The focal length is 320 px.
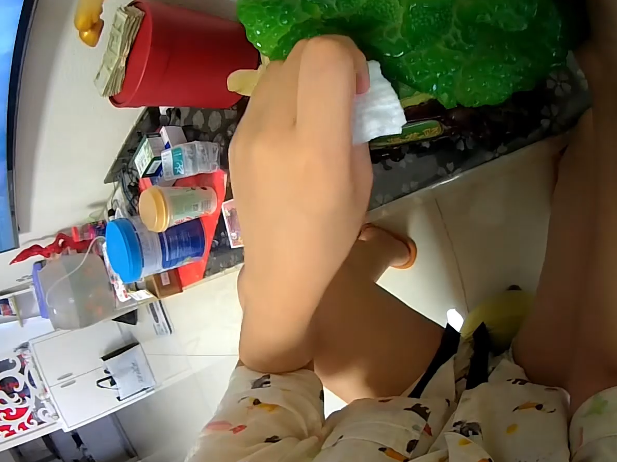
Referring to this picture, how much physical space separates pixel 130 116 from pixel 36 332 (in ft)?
6.610

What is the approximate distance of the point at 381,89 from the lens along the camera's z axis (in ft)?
0.457

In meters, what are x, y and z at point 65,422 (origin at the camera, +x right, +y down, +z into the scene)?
(-1.747, 1.405, 1.512)

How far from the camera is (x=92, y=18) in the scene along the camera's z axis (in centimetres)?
12.2

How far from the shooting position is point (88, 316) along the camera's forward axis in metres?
1.064

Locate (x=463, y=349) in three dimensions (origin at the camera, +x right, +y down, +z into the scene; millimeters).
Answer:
(255, 181, 443)

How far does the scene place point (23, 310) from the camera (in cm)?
151.2

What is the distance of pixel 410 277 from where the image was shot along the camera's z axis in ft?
2.499

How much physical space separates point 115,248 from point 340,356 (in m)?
0.446

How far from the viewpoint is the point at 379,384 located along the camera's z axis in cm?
39.1

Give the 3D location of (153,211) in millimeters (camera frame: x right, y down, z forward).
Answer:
(-253, -36, 480)

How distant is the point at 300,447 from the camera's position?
0.245 metres

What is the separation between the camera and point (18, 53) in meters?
0.238

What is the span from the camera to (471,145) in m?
0.325
